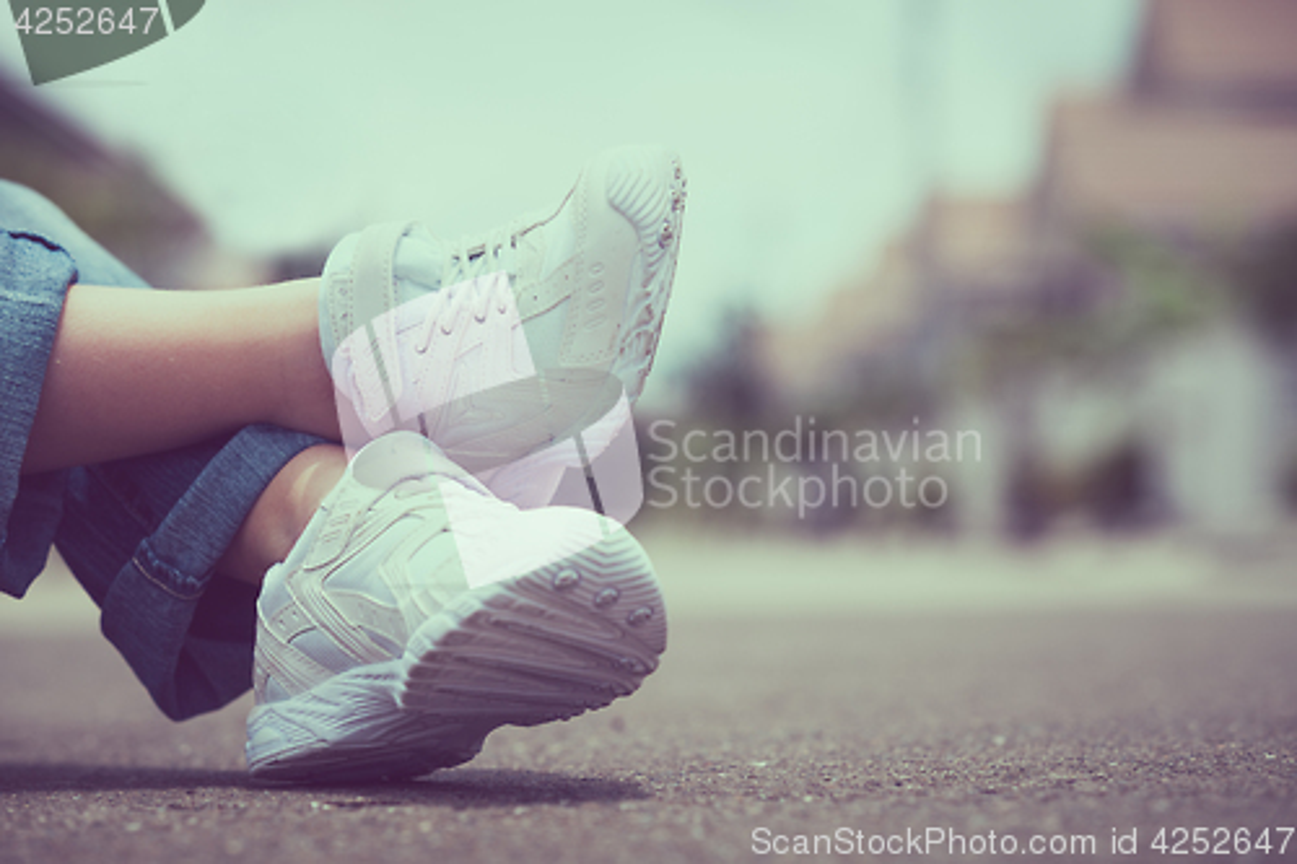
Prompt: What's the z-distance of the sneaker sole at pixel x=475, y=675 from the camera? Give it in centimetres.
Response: Depth: 86.8 cm.

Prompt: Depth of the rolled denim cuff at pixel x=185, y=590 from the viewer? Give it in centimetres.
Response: About 99.1 cm.

